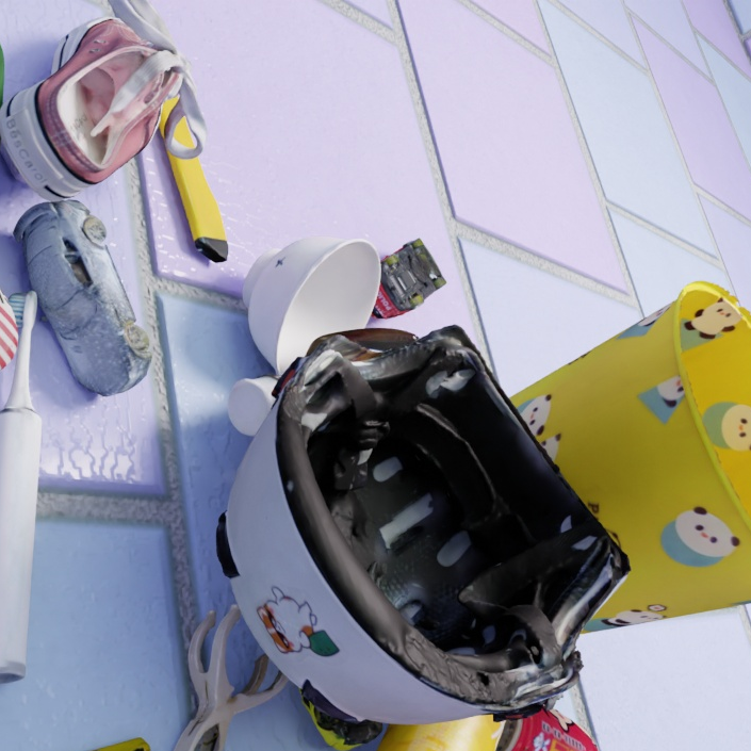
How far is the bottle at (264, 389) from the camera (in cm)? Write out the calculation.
Opposite edges: (236, 429), (402, 330)
Physical size ≈ 13.5 cm
Size in the image = √((402 - 236)² + (429 - 330)²) = 193 px
Focal length ≈ 980 px
Distance from the camera = focal length · physical size / size in the image = 980 · 13.5 / 193 = 68.5 cm
